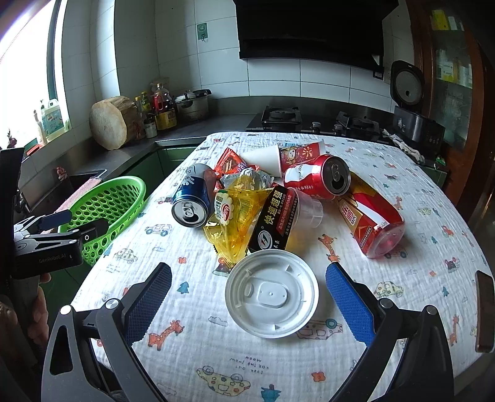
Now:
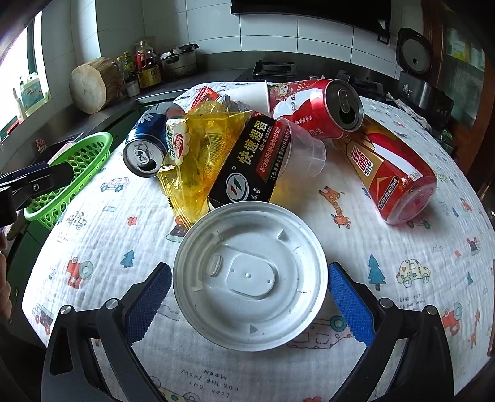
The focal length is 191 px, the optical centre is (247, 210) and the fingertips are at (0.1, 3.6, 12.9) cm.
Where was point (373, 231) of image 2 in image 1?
[357, 264]
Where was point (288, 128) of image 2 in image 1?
[296, 195]
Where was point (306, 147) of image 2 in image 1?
[309, 207]
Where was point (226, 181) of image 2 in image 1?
[258, 236]
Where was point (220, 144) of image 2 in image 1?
[248, 206]
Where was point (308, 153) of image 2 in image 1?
[310, 212]
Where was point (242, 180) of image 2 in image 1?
[268, 235]
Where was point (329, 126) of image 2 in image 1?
[324, 193]
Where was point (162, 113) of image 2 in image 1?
[200, 177]
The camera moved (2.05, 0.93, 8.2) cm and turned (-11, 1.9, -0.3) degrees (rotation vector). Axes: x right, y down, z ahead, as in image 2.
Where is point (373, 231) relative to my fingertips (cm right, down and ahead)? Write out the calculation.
In image 1: (357, 264)
Lens distortion: noticeable, but triangulation still works here
Corrected for the turn = (357, 264) rotated by (11, -1.9, 0.3) degrees = (345, 226)
Parallax in x = 345 - 373 = -28 px
Pixels from centre = 345 - 247 = 98 px
Depth = (focal length × move right - pixels from centre × move ahead) / parallax = (191 × 2.05 - 98 × 8.2) / (-28) = (391.55 - 803.6) / (-28) = -412.05 / (-28) = 14.7 cm
Right of the camera ≈ 11.7 cm
Down from the camera ≈ 1.9 cm
From the fingertips = (right, down, depth) - fingertips = (11.7, 1.9, 14.7) - (0.1, 3.6, 12.9) = (11.6, -1.7, 1.8) cm
If I closed now, would that point be between the fingertips? no
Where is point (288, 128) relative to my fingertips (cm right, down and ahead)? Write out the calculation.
In image 1: (296, 195)
Lens distortion: too large to triangulate
Estimated depth ≈ 17.3 cm
Right of the camera ≈ 4.1 cm
Down from the camera ≈ -8.1 cm
From the fingertips = (right, down, depth) - fingertips = (4.1, -8.1, 17.3) - (0.1, 3.6, 12.9) = (4.0, -11.7, 4.4) cm
If I closed now, would that point be between the fingertips? no
